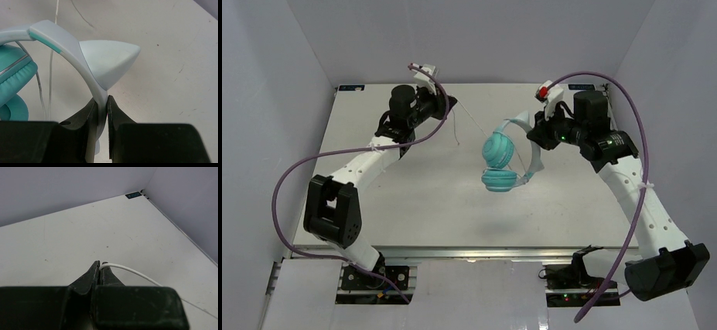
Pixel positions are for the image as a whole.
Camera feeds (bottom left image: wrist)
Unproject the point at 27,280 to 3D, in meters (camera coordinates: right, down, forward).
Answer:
(-0.214, 0.082, 0.357)

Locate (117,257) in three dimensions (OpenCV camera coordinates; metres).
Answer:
(0.039, 0.026, 0.474)

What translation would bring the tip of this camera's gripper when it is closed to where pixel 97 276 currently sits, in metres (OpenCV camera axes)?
(-0.002, 0.003, -0.050)

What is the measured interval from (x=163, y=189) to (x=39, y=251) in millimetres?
669

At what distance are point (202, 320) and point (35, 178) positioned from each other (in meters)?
0.676

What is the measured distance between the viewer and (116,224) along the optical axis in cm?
55.6

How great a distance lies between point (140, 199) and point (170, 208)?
173mm

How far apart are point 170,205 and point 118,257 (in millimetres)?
457

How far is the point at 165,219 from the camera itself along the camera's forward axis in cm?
66.7

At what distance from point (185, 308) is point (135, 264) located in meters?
0.217

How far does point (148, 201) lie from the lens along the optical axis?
0.714 metres

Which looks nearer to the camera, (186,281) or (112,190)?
(186,281)

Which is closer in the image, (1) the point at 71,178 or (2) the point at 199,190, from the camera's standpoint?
(1) the point at 71,178

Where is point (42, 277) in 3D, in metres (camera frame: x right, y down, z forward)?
(-0.178, 0.078, 0.372)

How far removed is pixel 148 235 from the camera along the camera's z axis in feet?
1.879

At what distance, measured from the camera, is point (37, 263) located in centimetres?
38.8

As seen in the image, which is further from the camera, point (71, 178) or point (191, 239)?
point (191, 239)

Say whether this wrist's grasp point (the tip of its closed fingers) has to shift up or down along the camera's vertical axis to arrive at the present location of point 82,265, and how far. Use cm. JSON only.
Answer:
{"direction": "down", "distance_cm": 3.2}

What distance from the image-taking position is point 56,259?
1.345 feet

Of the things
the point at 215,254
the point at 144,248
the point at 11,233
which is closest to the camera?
the point at 11,233

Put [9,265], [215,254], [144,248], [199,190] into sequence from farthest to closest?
[215,254] → [199,190] → [144,248] → [9,265]

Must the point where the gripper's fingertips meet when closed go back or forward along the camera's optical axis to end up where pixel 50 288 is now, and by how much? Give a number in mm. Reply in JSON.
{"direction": "back", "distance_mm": 115}

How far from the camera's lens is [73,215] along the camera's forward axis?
0.518 metres

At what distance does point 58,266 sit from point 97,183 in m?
0.358

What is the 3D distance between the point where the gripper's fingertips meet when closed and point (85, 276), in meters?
0.051

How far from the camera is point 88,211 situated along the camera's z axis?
0.553m

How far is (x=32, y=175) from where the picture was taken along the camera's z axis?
36.3 cm
